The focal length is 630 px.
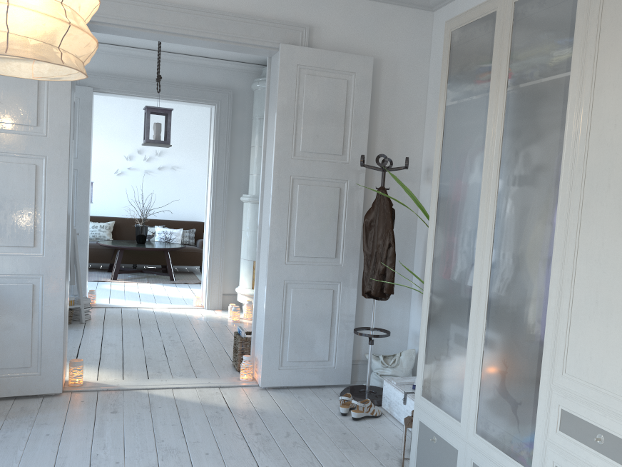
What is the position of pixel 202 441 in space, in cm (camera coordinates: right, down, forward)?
(-58, 112, 339)

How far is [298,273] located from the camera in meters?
4.38

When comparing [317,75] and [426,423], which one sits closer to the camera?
[426,423]

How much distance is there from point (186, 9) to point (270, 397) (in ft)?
8.42

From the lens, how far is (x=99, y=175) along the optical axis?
1069 centimetres

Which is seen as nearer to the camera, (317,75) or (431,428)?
(431,428)

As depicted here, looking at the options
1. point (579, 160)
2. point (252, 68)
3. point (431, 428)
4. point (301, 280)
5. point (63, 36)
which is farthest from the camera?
point (252, 68)

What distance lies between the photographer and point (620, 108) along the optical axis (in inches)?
72.1

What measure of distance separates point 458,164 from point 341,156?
1431 millimetres

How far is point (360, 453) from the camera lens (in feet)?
11.0

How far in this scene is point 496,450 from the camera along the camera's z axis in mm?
2322

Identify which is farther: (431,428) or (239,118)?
(239,118)

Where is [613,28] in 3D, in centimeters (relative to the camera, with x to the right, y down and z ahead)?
(90, -61, 188)

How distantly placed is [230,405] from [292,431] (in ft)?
1.88

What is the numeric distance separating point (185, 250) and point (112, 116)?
102 inches

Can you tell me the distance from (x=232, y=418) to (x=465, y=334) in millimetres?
1990

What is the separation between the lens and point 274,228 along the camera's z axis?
4.31 m

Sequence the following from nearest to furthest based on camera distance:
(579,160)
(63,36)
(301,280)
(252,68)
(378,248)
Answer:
(63,36), (579,160), (378,248), (301,280), (252,68)

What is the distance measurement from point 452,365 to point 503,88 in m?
3.05

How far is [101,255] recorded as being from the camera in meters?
9.83

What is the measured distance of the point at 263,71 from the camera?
7.05m

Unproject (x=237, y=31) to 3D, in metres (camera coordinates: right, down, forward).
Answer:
(-0.48, -1.32, 4.20)

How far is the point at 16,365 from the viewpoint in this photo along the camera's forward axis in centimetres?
388
